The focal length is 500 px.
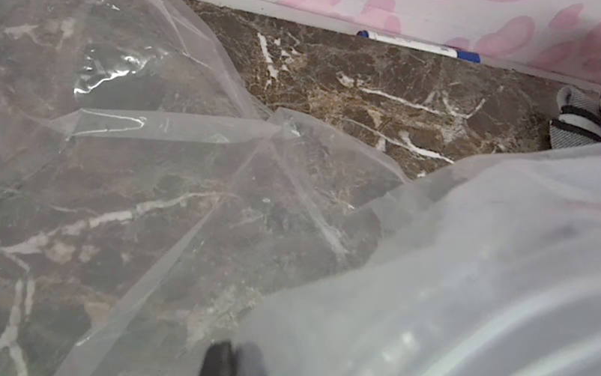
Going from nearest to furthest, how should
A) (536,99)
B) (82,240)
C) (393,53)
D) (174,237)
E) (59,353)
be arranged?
(59,353) < (82,240) < (174,237) < (393,53) < (536,99)

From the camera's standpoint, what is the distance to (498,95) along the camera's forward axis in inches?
20.24

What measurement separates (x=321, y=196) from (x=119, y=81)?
156mm

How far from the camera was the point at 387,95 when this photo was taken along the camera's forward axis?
1.430 feet

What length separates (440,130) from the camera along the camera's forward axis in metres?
0.449

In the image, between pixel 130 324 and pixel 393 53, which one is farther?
pixel 393 53

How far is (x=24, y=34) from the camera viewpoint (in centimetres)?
28.8

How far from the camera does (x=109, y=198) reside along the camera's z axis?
0.283m

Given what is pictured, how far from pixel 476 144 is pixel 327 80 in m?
0.150

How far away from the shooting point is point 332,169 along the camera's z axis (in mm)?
374

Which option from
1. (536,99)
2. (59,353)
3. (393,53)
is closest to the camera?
(59,353)

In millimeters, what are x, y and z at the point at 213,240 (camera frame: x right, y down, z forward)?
(-54, 27, 308)

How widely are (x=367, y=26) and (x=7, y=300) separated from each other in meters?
0.362

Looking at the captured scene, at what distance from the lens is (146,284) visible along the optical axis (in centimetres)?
27.9

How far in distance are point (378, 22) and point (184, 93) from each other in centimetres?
23.2

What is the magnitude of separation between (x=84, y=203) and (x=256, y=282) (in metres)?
0.110

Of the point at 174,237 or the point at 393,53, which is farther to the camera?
the point at 393,53

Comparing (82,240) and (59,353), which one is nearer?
(59,353)

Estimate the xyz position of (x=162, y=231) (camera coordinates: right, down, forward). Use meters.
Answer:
(-0.082, 0.022, 0.294)

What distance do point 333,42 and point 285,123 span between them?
10.2cm

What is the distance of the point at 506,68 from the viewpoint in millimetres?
559

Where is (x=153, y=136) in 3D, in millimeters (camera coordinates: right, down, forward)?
(-94, -31, 310)

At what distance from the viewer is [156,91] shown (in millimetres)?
323
